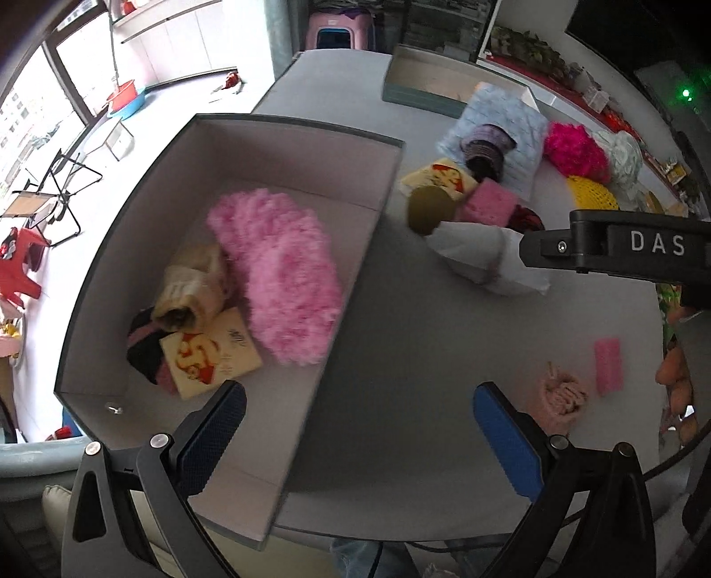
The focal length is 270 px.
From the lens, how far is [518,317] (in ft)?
0.761

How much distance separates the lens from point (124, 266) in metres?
0.163

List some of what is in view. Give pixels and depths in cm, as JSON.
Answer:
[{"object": "grey box", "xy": [284, 124], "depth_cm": 17.5}, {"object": "yellow packet", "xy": [208, 351], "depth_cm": 17.8}, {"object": "cream roll", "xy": [191, 289], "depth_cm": 16.1}]

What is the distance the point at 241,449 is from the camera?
185 mm

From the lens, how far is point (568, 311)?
23.8 cm

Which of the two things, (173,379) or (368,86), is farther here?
(368,86)

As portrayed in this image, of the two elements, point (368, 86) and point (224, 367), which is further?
point (368, 86)

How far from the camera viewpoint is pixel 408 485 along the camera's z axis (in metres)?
0.186

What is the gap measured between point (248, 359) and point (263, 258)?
0.076 meters

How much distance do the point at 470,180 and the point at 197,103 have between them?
1.687 meters

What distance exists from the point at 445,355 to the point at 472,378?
0.033 m

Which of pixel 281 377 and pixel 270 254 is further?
pixel 281 377

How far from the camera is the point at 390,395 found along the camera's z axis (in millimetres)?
208

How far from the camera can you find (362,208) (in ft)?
0.825

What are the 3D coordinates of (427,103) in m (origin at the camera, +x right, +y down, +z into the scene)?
(0.097, -0.281, 0.302)

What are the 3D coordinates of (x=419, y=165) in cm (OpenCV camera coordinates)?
(7.0, -15.6, 27.7)

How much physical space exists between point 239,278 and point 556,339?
300mm

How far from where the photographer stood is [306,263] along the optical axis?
16.0cm
